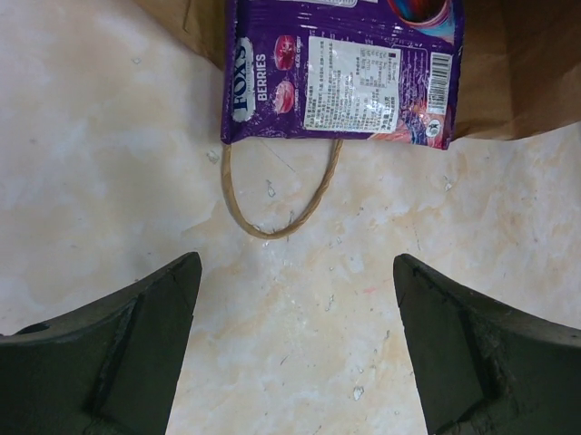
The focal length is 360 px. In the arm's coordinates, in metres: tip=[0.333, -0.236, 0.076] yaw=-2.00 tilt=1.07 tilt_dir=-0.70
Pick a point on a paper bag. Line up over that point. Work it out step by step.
Paper bag: at (521, 61)
Going straight down, the gripper lands at: (252, 264)
Gap right in the image ≈ 0.174 m
Gap up in the image ≈ 0.139 m
Image right, in the arm's axes = (cos(yaw), sin(yaw)) = (cos(-2.00), sin(-2.00)) = (-0.416, -0.909)
Image up, in the arm's axes = (-sin(yaw), cos(yaw)) = (0.909, -0.416)
Move = gap right × image right + gap up × image up = 0.174 × (-0.416, -0.909) + 0.139 × (0.909, -0.416) = (0.054, -0.216) m
Target = tip + move = (0.333, -0.236) + (0.054, -0.216) = (0.387, -0.452) m
Distance to move = √(0.054² + (-0.216)²) = 0.223 m
Already lined up (within 0.02 m)? 0.223 ≥ 0.02, so no
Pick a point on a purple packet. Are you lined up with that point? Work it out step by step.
Purple packet: at (320, 68)
Going straight down, the gripper lands at: (252, 264)
Gap right in the image ≈ 0.024 m
Gap up in the image ≈ 0.106 m
Image right, in the arm's axes = (cos(yaw), sin(yaw)) = (cos(-2.00), sin(-2.00)) = (-0.416, -0.909)
Image up, in the arm's axes = (-sin(yaw), cos(yaw)) = (0.909, -0.416)
Move = gap right × image right + gap up × image up = 0.024 × (-0.416, -0.909) + 0.106 × (0.909, -0.416) = (0.086, -0.066) m
Target = tip + move = (0.333, -0.236) + (0.086, -0.066) = (0.419, -0.302) m
Distance to move = √(0.086² + (-0.066)²) = 0.108 m
Lined up (within 0.02 m)? 0.108 ≥ 0.02, so no
